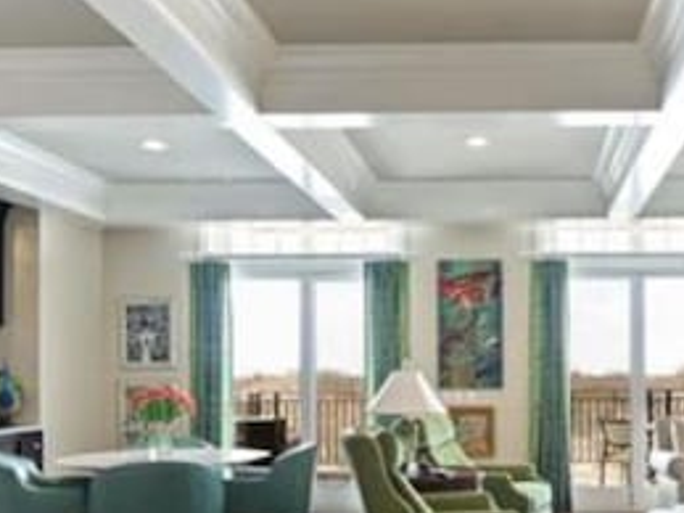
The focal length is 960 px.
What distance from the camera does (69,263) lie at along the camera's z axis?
345 inches

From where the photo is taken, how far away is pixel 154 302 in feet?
30.0

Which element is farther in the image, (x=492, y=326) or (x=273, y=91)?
(x=492, y=326)

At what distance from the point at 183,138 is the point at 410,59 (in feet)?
8.34

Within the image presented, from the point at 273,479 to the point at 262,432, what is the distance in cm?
223

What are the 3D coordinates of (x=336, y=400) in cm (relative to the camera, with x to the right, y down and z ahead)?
(-4, 131, 878)

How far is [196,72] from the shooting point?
445 centimetres

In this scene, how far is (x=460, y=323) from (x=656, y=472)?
2.17m

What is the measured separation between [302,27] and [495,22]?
90cm

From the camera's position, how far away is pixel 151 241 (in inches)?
363

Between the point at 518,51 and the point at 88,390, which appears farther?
the point at 88,390

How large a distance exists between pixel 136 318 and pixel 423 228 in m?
2.72

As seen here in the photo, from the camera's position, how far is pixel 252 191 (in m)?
8.52

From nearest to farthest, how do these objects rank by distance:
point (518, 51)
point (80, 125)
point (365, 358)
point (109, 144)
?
point (518, 51) < point (80, 125) < point (109, 144) < point (365, 358)

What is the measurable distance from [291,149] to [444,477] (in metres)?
2.17

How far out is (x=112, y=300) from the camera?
9.23m

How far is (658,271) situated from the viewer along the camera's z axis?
828 cm

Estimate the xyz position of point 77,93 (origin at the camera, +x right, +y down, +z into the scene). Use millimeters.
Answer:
(-1290, -795, 5347)

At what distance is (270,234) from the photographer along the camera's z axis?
8876 mm

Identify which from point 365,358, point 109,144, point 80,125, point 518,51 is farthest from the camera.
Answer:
point 365,358

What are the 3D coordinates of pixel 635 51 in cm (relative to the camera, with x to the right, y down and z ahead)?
(144, -101, 469)

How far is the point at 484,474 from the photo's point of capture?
599 centimetres
